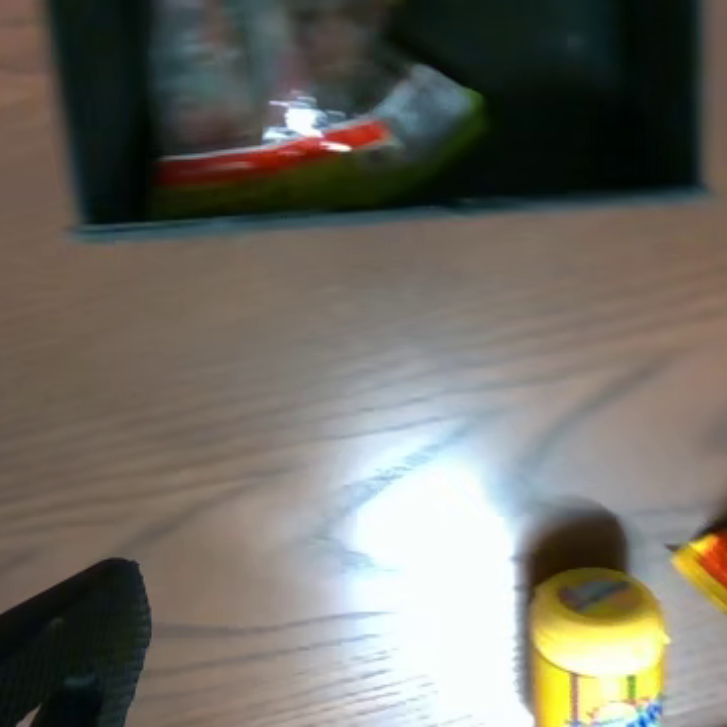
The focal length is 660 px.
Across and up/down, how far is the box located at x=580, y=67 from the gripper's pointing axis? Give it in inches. right: 2.2 inches; up: 2.5 inches
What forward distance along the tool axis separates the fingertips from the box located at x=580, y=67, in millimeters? 224 millimeters
